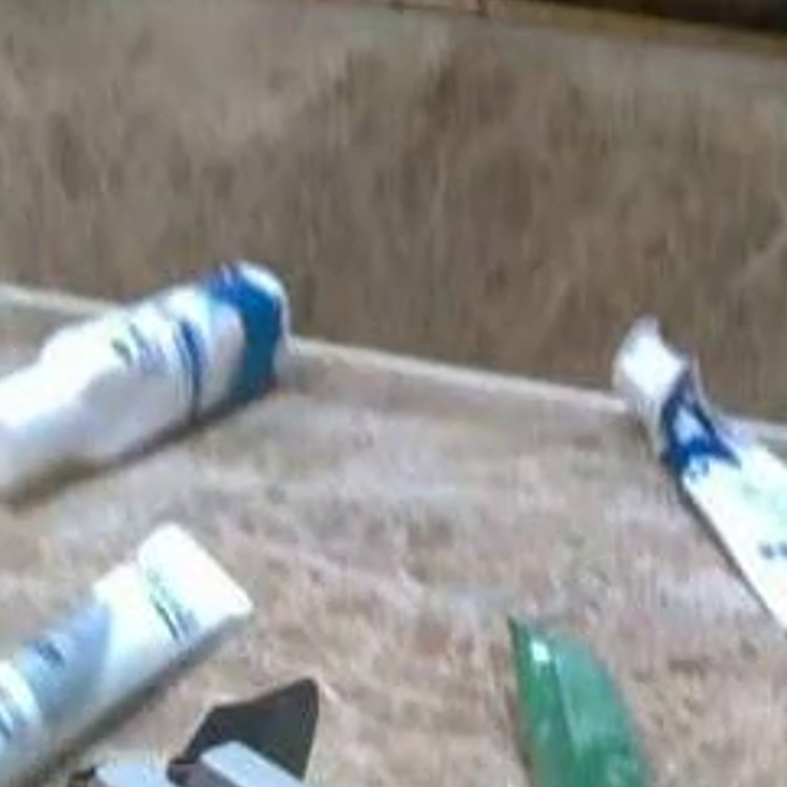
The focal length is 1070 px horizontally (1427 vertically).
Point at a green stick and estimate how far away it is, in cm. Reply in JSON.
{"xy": [573, 726], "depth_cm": 26.2}
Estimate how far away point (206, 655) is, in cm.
31.2
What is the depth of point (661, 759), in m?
0.292
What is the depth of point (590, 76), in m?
0.463
